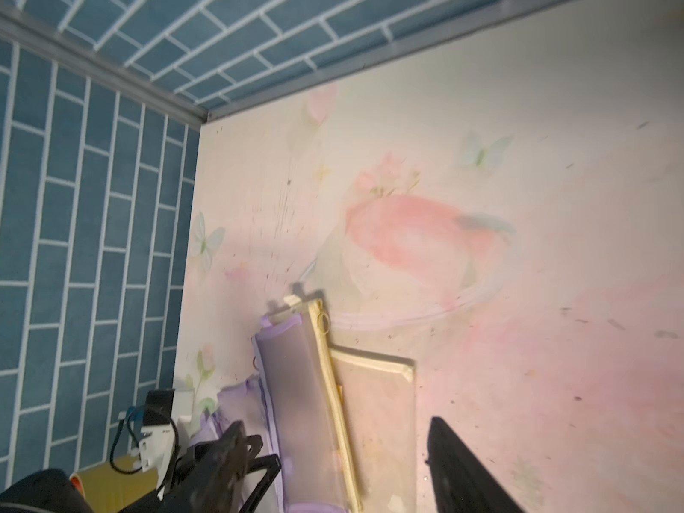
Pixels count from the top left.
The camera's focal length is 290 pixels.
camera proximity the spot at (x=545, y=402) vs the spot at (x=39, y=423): The spot at (x=545, y=402)
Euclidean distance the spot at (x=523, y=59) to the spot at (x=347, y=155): 19 centimeters
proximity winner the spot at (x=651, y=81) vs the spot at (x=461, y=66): The spot at (x=651, y=81)
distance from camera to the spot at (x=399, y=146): 34 centimeters
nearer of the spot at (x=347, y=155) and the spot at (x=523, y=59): The spot at (x=523, y=59)
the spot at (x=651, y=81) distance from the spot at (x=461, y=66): 15 centimeters
